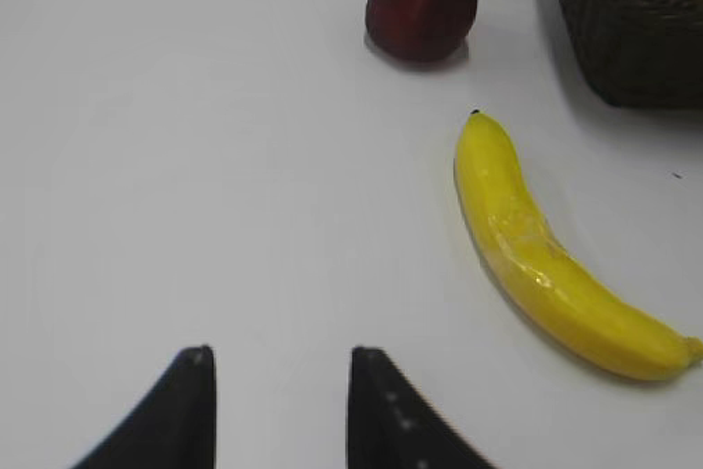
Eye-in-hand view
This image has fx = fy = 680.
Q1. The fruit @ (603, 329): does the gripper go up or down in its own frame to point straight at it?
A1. down

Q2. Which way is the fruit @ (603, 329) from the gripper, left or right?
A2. right

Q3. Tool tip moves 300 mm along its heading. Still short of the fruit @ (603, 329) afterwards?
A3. no

